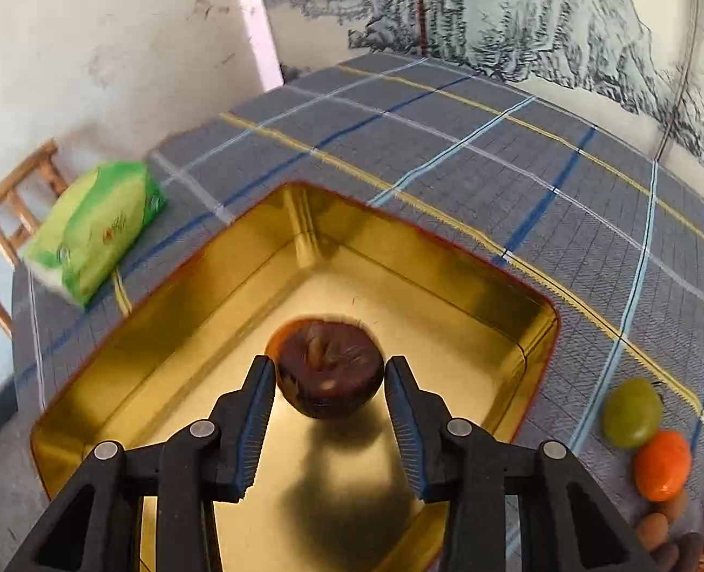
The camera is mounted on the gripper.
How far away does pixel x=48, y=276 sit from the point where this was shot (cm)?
Pixel x=48, y=276 lies at roughly 19.2 centimeters from the camera.
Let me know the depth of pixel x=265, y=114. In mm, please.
The range from the camera to pixel x=265, y=114 is 381 millimeters.
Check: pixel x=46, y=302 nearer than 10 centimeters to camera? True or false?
False
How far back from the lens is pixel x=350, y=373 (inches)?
The camera sees pixel x=350, y=373 at a depth of 4.2 inches.
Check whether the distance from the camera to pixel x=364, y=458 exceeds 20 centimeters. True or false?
False
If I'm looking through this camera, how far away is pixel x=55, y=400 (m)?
Relative to the camera, pixel x=55, y=400 sits at a depth of 0.118 meters.
